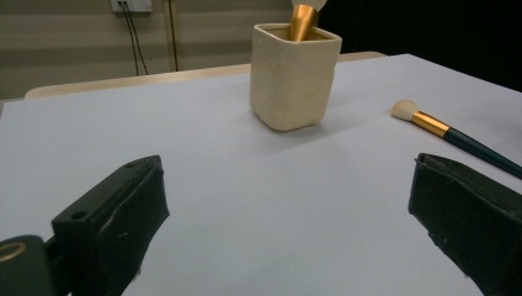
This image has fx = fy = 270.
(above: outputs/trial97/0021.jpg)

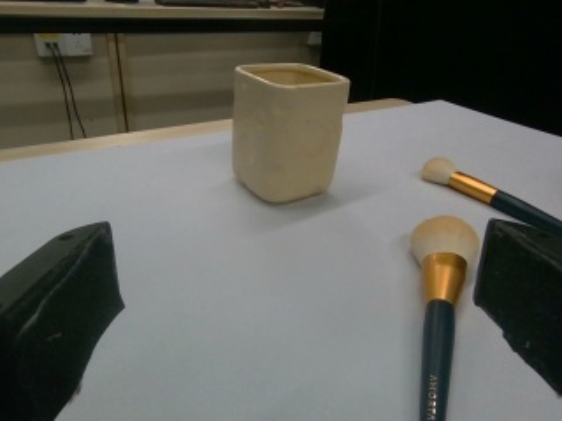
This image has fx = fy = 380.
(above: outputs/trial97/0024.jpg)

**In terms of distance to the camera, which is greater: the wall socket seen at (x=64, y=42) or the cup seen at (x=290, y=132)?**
the wall socket

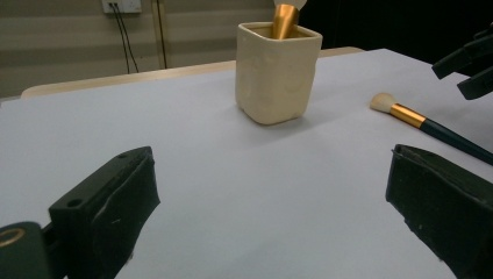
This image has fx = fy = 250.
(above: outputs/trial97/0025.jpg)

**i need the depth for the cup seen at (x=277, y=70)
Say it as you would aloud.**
twenty-eight centimetres

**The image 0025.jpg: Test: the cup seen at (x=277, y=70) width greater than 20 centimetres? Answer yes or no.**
no

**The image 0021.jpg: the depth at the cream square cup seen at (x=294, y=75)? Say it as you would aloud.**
twenty-eight centimetres

